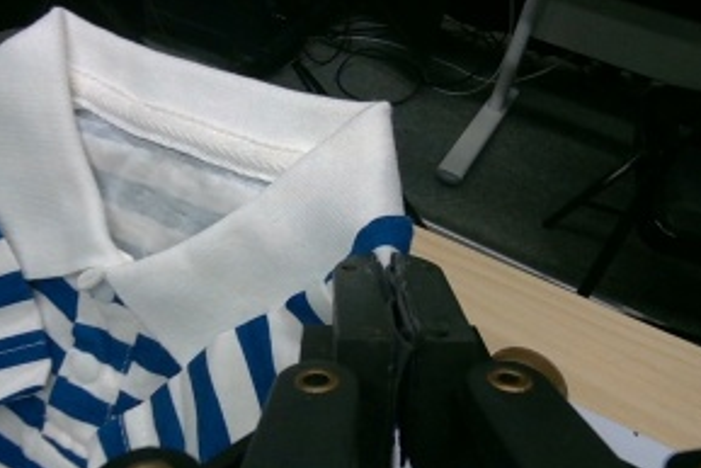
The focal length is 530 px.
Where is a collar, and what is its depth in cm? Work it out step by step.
Pixel: (306, 141)
Edge pixels: (132, 308), (203, 66)
Size in pixels = √((203 − 132)² + (308 − 66)²) = 252 px
Actual size ≈ 6.8 cm
Distance from the camera = focal length × actual size ÷ size in pixels = 530 × 6.8 ÷ 252 = 14.3 cm
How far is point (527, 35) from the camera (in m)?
1.336
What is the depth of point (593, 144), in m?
1.507
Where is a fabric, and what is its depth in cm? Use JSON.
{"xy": [183, 187], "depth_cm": 14.2}
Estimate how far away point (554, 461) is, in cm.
5.6
